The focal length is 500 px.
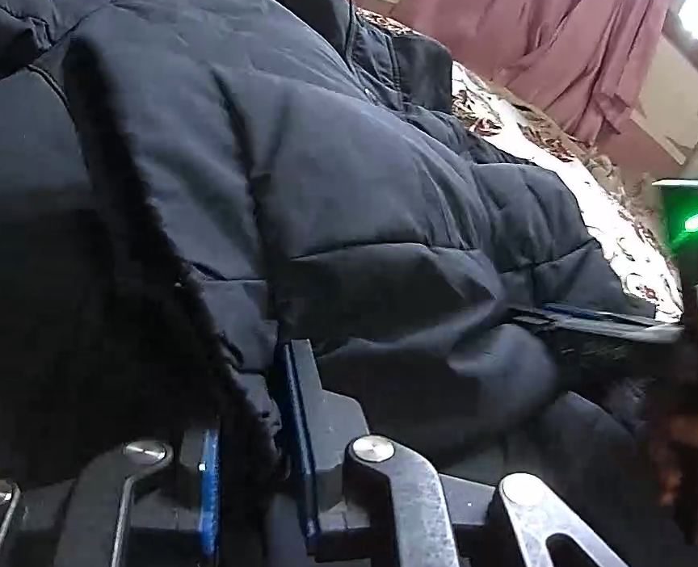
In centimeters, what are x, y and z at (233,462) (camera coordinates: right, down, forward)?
(-2.4, 3.9, 10.2)

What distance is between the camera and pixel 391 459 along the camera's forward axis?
7.9 cm

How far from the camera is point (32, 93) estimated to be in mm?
122

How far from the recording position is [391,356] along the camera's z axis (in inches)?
5.99

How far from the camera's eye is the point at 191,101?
0.379ft

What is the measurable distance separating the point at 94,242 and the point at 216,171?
0.035 m

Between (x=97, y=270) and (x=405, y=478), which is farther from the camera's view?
(x=97, y=270)

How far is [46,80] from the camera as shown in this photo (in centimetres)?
12.9

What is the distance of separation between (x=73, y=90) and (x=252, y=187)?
0.171 feet

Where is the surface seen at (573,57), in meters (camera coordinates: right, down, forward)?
(0.592, -0.534, 1.069)

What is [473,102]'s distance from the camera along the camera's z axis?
0.797 m

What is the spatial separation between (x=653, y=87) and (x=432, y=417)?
1.437m

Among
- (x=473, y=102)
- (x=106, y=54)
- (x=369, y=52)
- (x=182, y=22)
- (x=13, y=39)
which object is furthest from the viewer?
(x=473, y=102)

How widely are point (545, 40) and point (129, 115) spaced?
1245 mm

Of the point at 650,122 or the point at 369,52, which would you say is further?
the point at 650,122

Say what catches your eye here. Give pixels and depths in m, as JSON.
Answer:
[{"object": "large dark navy padded jacket", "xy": [242, 168], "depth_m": 0.124}]

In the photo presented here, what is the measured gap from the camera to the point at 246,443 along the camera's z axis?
101 mm

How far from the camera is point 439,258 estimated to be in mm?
157
